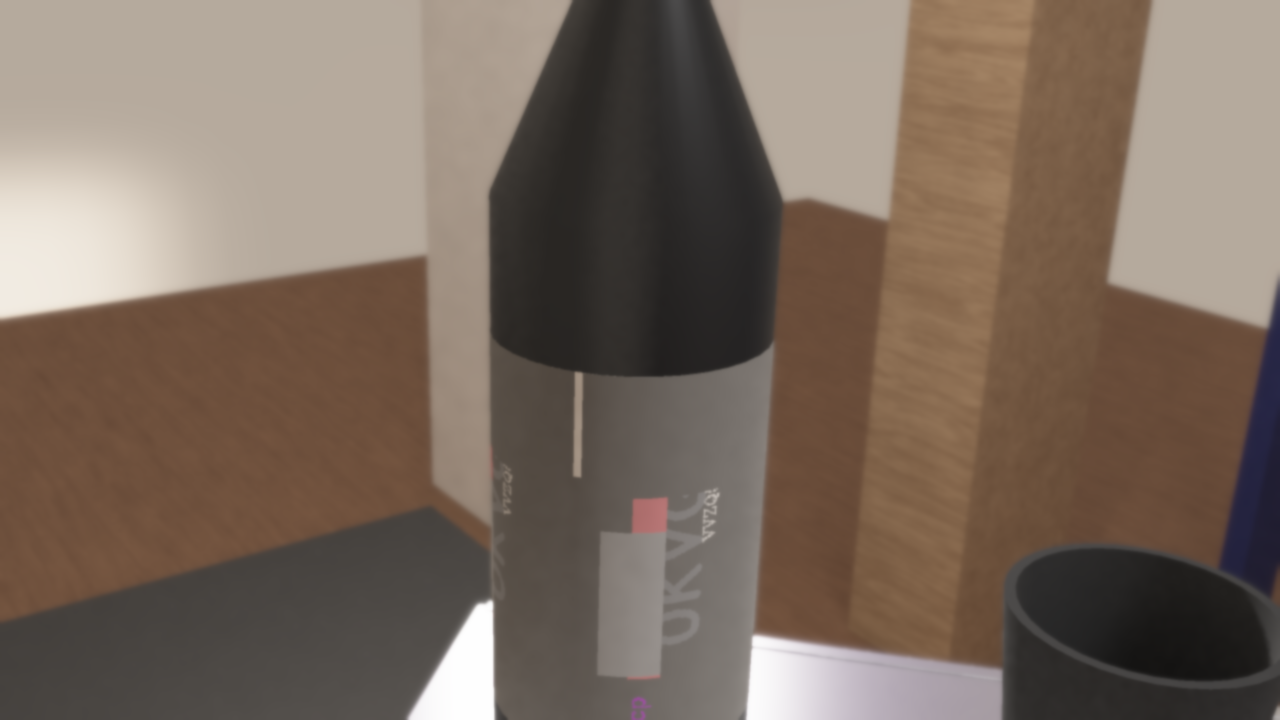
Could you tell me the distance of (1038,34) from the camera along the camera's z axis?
6.964ft

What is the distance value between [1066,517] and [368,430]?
6.330ft

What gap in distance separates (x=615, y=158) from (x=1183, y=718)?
7.20 inches

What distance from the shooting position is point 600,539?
32.7 centimetres

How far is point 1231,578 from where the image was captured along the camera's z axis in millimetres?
342

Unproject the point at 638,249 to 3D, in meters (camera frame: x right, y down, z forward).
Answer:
(0.000, -0.026, 0.301)

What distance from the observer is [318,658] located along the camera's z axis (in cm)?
109.1

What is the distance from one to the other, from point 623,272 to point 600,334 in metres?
0.016

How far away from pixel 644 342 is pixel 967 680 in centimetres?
22.4

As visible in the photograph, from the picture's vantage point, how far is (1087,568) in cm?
35.7

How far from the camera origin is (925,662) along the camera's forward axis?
18.48 inches

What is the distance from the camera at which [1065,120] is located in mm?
2233

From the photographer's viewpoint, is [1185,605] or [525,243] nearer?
[525,243]

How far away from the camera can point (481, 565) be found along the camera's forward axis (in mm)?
1248

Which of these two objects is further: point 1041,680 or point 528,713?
point 528,713

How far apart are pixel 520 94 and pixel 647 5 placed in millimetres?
2413

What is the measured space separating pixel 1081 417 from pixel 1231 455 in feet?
4.598

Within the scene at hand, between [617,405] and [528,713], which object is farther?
[528,713]

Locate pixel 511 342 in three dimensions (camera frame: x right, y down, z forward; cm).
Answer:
(-3.2, -0.4, 32.4)

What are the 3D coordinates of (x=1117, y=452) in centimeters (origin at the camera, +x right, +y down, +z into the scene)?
(135.1, 26.2, 367.0)

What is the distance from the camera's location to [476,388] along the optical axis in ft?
9.997
